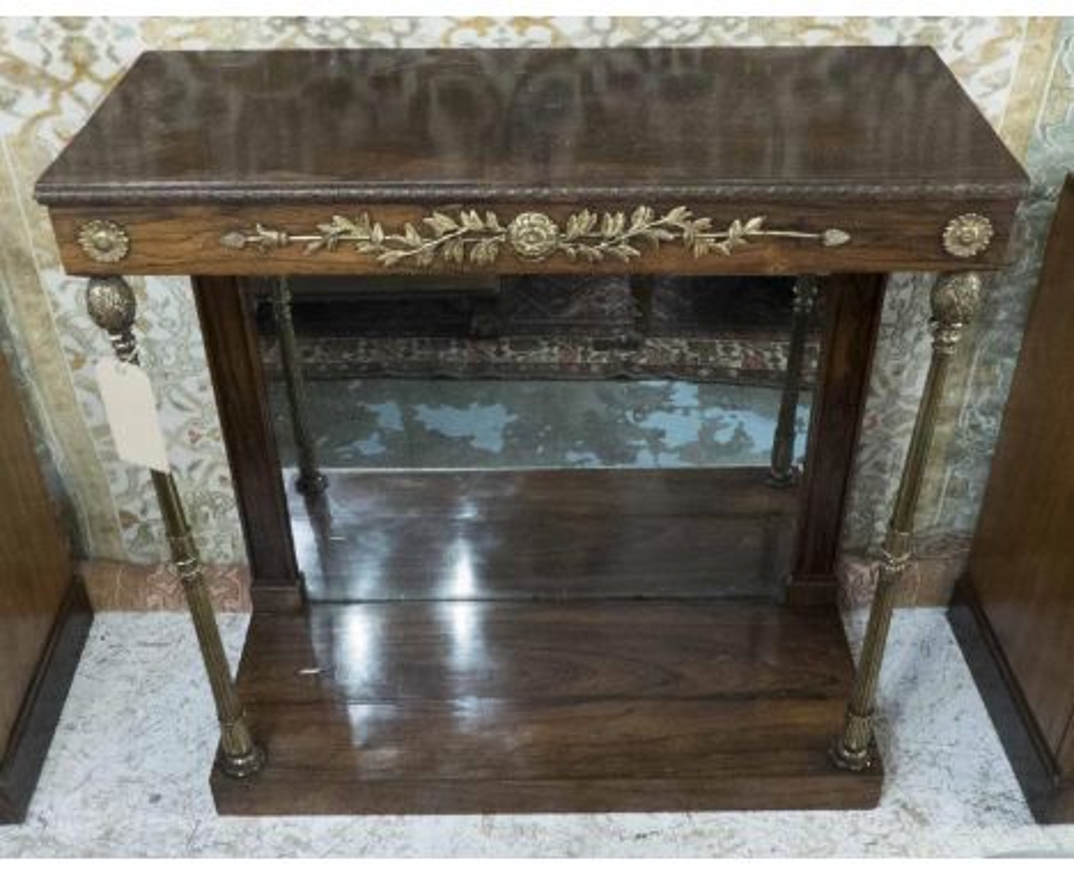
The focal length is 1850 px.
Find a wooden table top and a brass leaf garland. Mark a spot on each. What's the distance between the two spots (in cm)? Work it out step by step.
Wooden table top: pixel (533, 166), depth ≈ 177.9 cm
Brass leaf garland: pixel (524, 237), depth ≈ 177.2 cm
Difference in the image plane ≈ 7.0 cm
Depth difference = 177.9 - 177.2 = 0.7 cm
Straight-line distance = √(difference in the image plane² + depth difference²) = √(7.0² + 0.7²) = 7.0 cm
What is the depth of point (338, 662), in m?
2.41
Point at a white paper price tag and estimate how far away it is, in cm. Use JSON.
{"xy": [131, 414], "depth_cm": 185.9}
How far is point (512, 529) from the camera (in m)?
2.56
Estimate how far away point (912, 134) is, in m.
1.84
